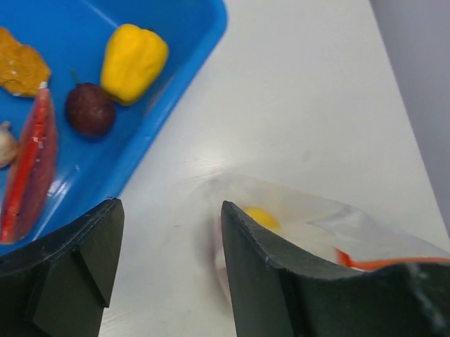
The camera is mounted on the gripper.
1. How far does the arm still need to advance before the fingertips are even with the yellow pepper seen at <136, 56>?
Counting only the direction the gripper points, the yellow pepper seen at <136, 56> is ahead of the jaw tips by 24.1 centimeters.
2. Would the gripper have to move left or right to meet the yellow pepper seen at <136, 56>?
Relative to my fingers, the yellow pepper seen at <136, 56> is on my left.
